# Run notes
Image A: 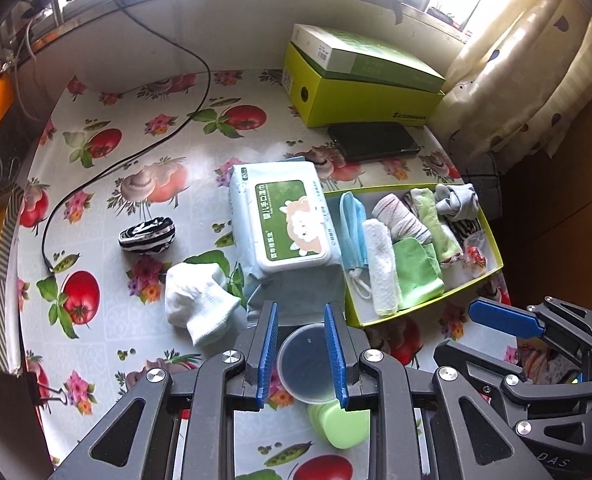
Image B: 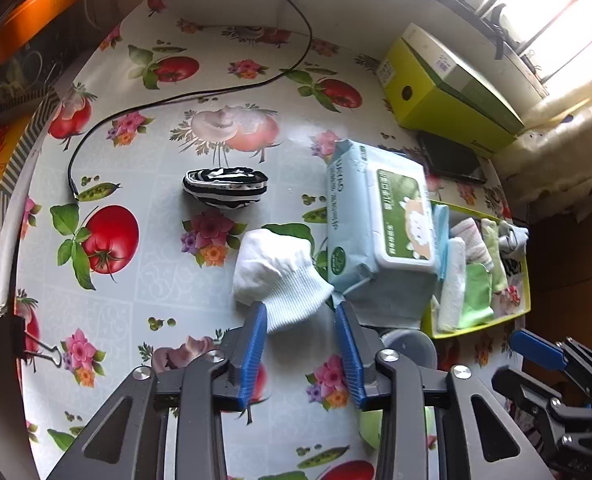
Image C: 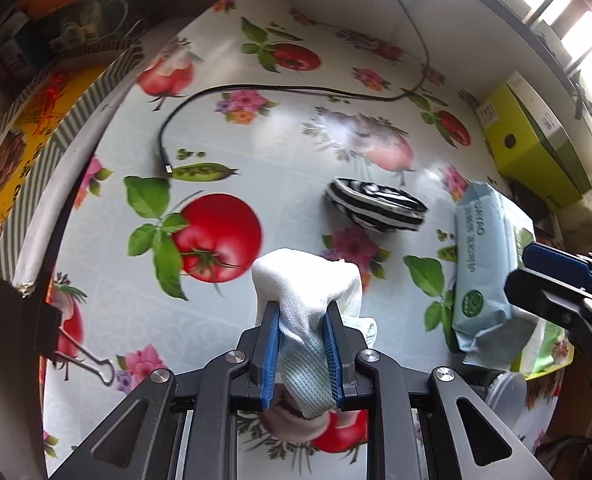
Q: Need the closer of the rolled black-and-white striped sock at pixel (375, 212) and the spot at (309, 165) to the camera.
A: The rolled black-and-white striped sock at pixel (375, 212).
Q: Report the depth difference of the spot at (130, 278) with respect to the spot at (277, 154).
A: Around -52 millimetres.
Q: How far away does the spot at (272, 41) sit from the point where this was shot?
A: Around 252 millimetres.
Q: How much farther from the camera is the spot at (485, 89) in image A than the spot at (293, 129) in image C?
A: 96 millimetres.
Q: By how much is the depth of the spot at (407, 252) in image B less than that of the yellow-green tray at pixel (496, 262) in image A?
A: 121 millimetres.
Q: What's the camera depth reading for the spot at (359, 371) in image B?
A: Around 72 millimetres.
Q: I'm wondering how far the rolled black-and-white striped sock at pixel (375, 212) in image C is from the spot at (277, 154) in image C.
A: Around 96 millimetres.
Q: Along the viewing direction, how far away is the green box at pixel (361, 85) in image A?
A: Around 305 millimetres.
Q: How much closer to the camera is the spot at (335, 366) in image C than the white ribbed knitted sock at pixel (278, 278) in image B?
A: 110 millimetres.
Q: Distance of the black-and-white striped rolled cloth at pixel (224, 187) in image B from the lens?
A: Around 193 millimetres.
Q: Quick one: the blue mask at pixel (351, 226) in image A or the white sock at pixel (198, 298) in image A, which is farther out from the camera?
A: The blue mask.
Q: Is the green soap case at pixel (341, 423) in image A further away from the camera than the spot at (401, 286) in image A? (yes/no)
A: No.
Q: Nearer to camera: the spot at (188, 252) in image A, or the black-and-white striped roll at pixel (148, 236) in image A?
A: The black-and-white striped roll at pixel (148, 236) in image A.
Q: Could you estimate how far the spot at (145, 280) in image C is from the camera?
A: Around 154 millimetres.
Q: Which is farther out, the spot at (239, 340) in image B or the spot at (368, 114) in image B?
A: The spot at (368, 114) in image B.
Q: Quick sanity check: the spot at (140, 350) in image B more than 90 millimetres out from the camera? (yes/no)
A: Yes.
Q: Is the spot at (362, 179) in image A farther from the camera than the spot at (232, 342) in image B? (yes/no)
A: Yes.
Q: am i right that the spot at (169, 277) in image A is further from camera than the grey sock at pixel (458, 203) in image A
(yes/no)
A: No.
